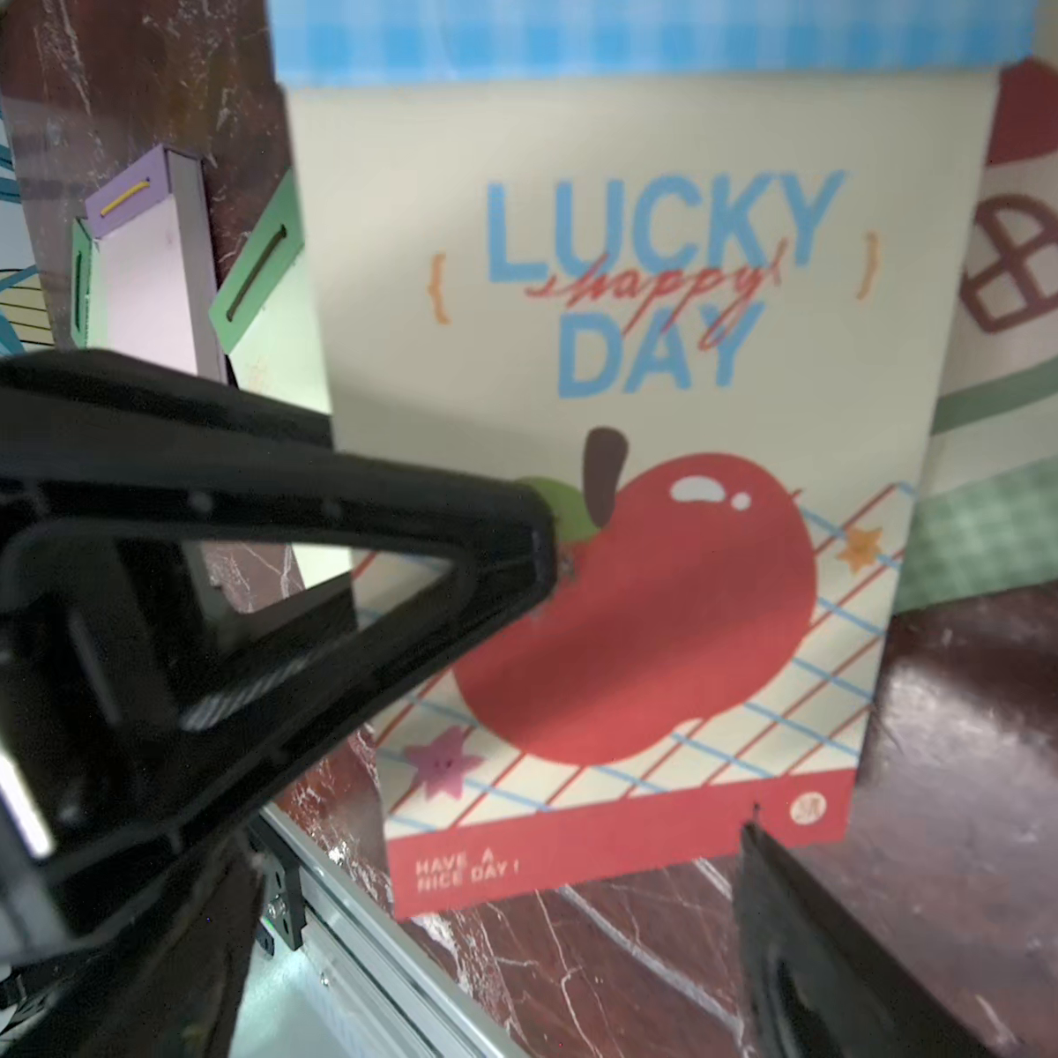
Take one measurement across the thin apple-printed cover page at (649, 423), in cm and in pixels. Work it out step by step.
Physical span ~ 14.5 cm
Edge pixels: (641, 79), (660, 866)
Apparent span = sqrt((660 - 641)**2 + (866 - 79)**2) = 787 px
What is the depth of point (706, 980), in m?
0.20
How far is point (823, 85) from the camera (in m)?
0.09
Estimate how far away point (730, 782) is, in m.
0.14
